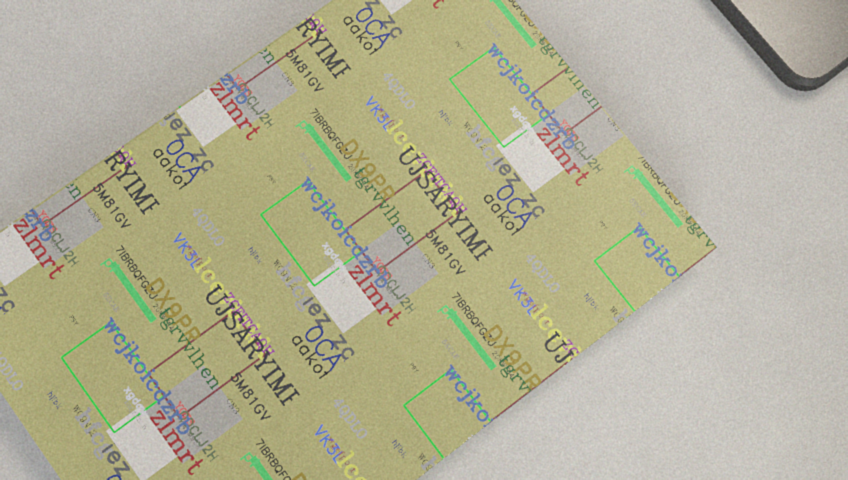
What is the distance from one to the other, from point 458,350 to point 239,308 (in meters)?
0.064

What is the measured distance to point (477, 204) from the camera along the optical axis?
372mm

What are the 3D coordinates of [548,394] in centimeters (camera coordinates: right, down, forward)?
(3.7, 4.6, 37.4)

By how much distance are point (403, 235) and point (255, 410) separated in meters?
0.066

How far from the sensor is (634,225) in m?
0.372

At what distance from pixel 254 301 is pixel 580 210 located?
0.099 meters

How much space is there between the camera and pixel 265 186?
37.2 cm

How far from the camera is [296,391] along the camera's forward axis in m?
0.360

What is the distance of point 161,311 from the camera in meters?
0.364

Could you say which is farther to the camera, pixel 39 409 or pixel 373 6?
pixel 373 6

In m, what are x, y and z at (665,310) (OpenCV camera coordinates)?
(0.073, 0.021, 0.380)

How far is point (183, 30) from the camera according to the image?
1.297 feet

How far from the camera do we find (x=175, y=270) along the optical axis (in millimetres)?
367

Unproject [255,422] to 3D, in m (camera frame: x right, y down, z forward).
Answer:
(-0.048, 0.052, 0.358)

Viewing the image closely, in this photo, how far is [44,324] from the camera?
0.362 meters

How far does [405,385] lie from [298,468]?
0.038 meters

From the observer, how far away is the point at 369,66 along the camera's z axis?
1.249 feet

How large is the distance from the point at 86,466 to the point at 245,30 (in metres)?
0.141

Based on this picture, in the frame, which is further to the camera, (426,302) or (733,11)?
(733,11)

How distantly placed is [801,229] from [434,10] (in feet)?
0.428
